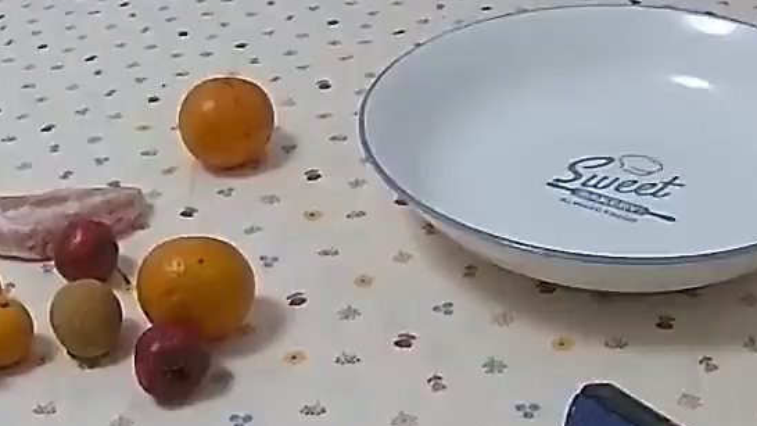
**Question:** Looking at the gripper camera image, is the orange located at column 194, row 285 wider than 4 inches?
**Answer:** no

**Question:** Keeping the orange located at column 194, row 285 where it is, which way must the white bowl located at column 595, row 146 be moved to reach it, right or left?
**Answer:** left

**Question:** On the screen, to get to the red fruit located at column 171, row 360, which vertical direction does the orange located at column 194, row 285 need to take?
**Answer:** down

